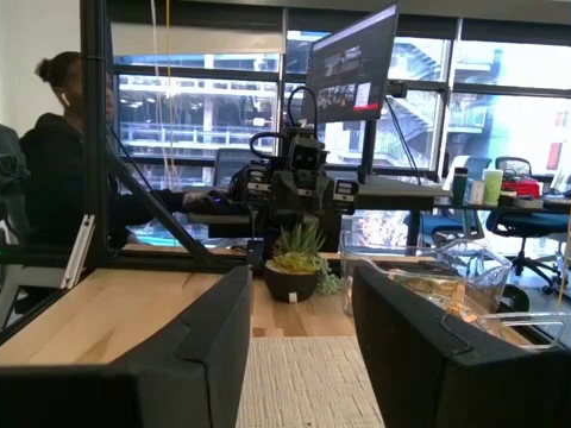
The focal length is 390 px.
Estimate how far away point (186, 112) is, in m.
3.226
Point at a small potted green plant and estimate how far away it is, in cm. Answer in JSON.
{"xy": [299, 275], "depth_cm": 63.3}
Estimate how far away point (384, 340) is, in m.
0.081
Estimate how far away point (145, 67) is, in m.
3.128
